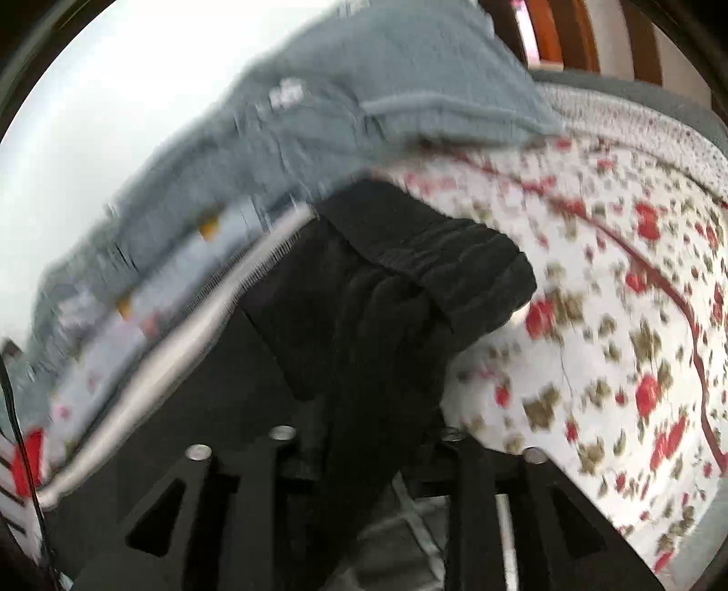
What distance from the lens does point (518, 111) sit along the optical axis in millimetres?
209

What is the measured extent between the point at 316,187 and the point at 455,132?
0.593 feet

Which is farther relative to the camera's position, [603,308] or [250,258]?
[250,258]

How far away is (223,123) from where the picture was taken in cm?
29.5

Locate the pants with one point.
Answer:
(387, 296)

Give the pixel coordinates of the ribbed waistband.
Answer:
[455, 259]

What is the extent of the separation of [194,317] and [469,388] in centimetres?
19.7

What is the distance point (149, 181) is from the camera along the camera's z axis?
29.0 cm

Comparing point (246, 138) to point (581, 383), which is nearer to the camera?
point (581, 383)

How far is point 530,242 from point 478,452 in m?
0.134

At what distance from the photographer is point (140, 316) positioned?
0.355 m

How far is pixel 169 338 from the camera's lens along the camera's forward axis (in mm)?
191

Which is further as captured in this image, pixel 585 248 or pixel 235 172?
pixel 235 172

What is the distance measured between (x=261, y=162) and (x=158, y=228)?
0.195 m

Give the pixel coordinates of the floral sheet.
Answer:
(614, 318)

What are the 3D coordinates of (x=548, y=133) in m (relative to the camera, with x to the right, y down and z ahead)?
(0.194, -0.192, 0.215)

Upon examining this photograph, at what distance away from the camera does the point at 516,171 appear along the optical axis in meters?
0.210

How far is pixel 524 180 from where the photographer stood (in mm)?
195

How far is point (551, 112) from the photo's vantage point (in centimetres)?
20.7

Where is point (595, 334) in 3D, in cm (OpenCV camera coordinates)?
(10.6, 1.1, 10.0)
